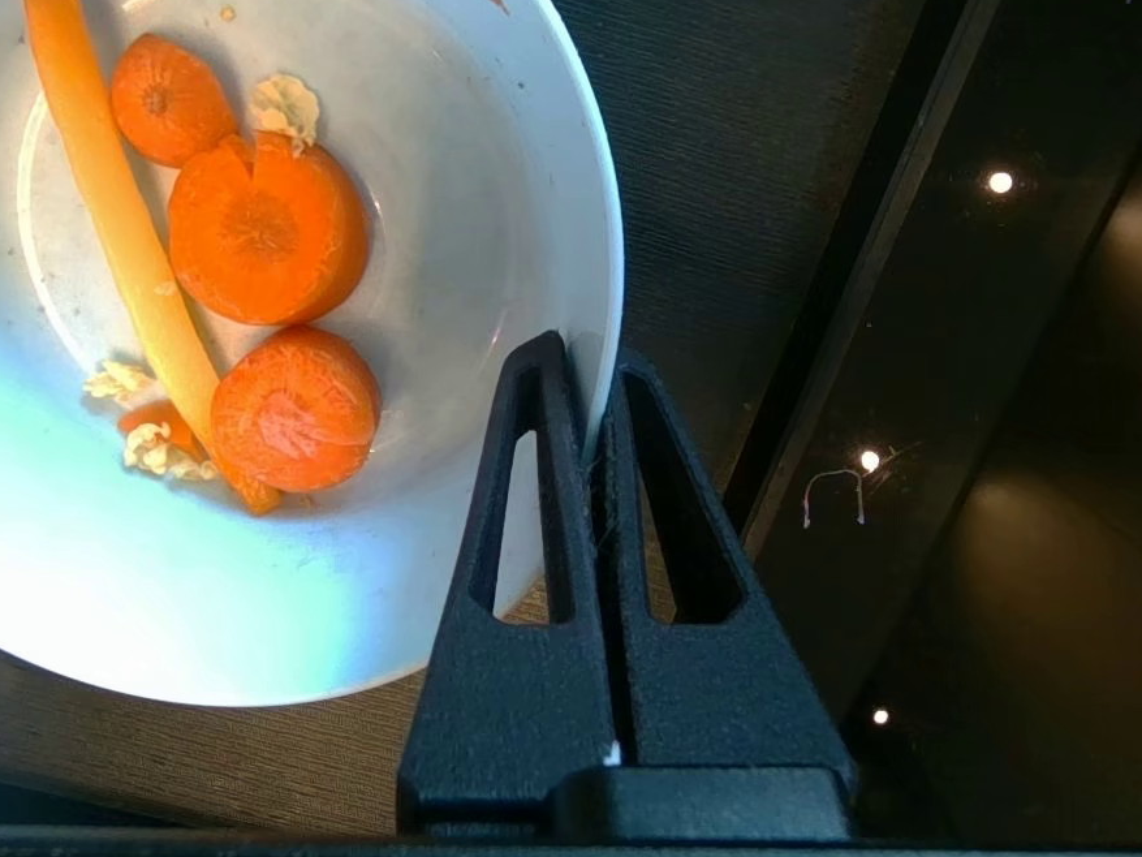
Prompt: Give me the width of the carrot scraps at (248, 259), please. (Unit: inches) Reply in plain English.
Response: The width of the carrot scraps at (248, 259) is 1.3 inches.

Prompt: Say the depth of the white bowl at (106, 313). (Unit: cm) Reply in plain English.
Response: The camera is separated from the white bowl at (106, 313) by 15.4 centimetres.

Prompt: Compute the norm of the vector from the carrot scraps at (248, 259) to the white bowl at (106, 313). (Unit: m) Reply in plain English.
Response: The estimated distance from the white bowl at (106, 313) to the carrot scraps at (248, 259) is 0.032 metres.

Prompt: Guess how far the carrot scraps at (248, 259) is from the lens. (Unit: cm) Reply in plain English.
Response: From the lens, the carrot scraps at (248, 259) is about 14.3 centimetres away.

